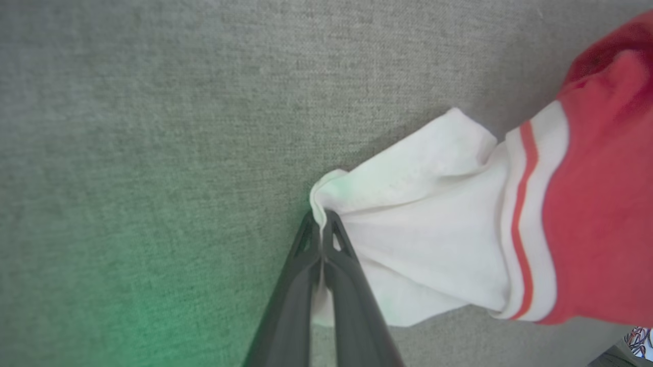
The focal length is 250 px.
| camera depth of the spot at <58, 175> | 6.5 cm |
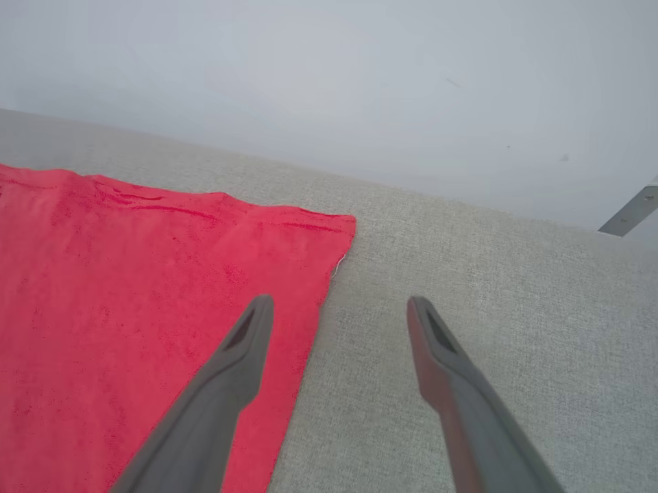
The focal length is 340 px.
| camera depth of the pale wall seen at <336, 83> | 38.0 cm |
